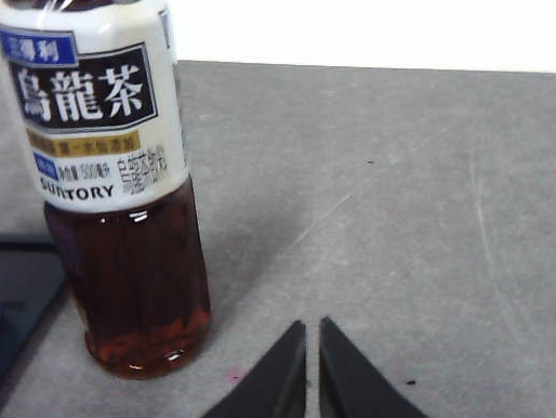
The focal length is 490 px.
Input: Which is closest to the camera between the point at column 116, row 83 and the point at column 427, row 234?
Output: point at column 116, row 83
Input: How far are the point at column 116, row 83 and the dark tea bottle at pixel column 119, row 177 from each other, in centimeters? Leave out the unit.
Output: 3.5
Input: How far away from the viewer does the dark tea bottle at pixel column 119, row 177 sit, in centimeters? Leave out the unit.
Output: 18.5
Input: How far is it from the point at column 34, row 358 over to the point at column 70, row 93, in centimeters? Leave out the unit.
Output: 16.0
Input: I want to know how far the point at column 327, row 415 is from the camera. Measure in centimeters. Leave out the unit.
Output: 10.5
Input: is the point at column 353, row 206 more distant from the lens than the point at column 70, row 93
Output: Yes.
Input: How far from the point at column 427, row 234 is the point at column 143, row 102, in centimeters? Leave out the unit.
Output: 24.3
Input: Now determine: the point at column 34, row 358 or the point at column 143, row 102, which is farther from the camera?
Output: point at column 34, row 358
